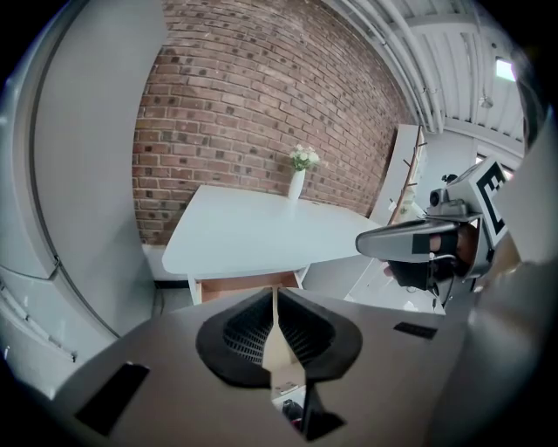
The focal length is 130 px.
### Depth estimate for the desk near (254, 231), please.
32.2 centimeters

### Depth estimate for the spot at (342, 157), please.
96.2 centimeters

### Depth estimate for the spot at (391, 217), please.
101.7 centimeters

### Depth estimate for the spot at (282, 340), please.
31.4 centimeters

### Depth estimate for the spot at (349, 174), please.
108.1 centimeters

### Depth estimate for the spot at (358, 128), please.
90.1 centimeters

